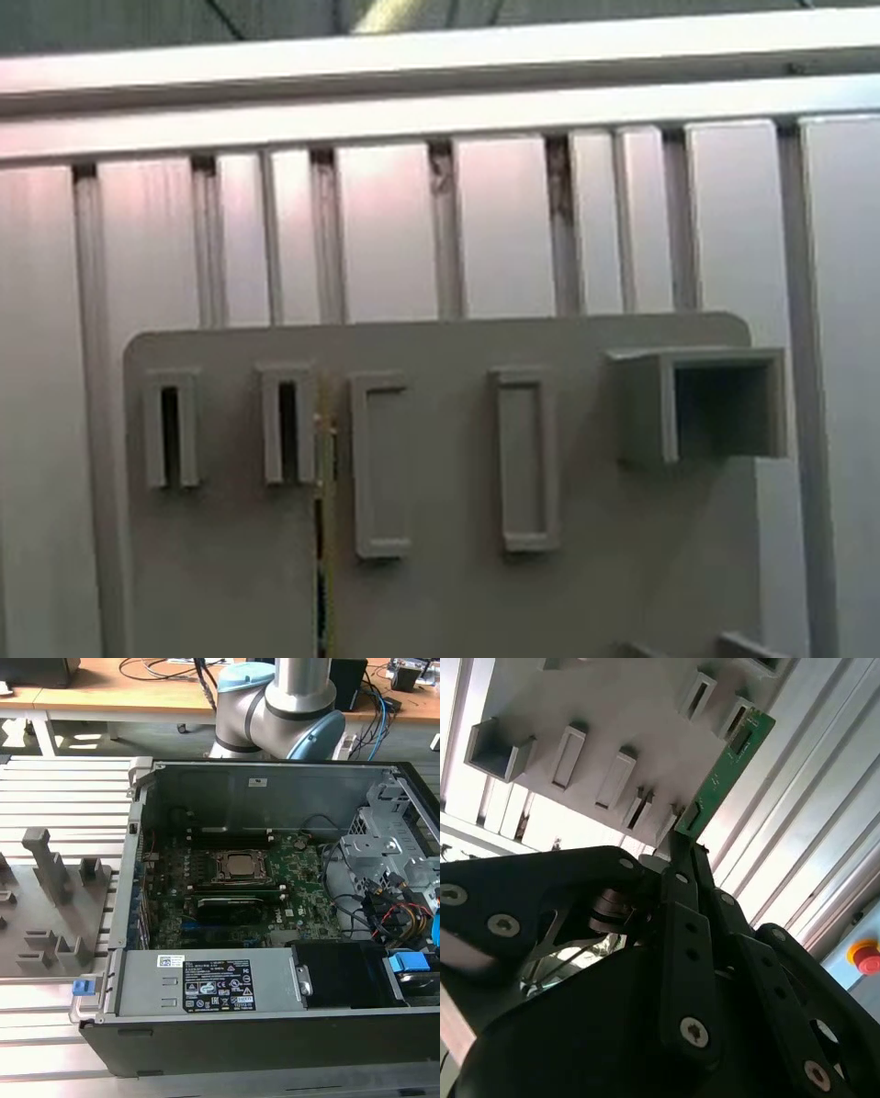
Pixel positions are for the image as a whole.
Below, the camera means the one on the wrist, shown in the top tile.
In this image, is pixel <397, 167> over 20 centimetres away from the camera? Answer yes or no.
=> Yes.
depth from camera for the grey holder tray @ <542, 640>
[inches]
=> It's about 14.1 inches away.
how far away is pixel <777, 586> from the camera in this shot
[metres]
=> Approximately 0.379 metres.
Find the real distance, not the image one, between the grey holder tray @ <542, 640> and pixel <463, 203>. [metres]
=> My estimate is 0.147 metres.
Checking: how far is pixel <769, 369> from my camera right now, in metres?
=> Approximately 0.338 metres.
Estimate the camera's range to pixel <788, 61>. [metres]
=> 0.399 metres, roughly.
